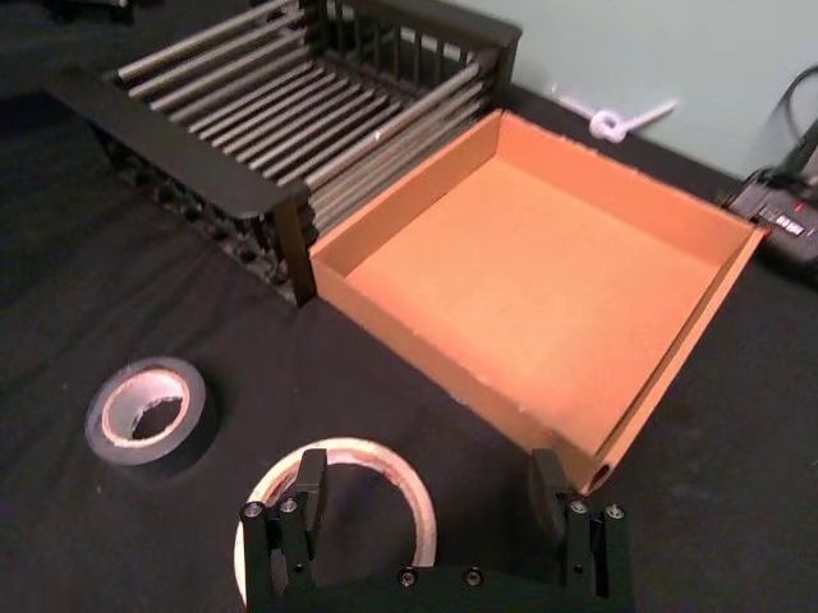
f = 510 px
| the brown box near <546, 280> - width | 20 cm. |
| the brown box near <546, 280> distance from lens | 33 cm. |
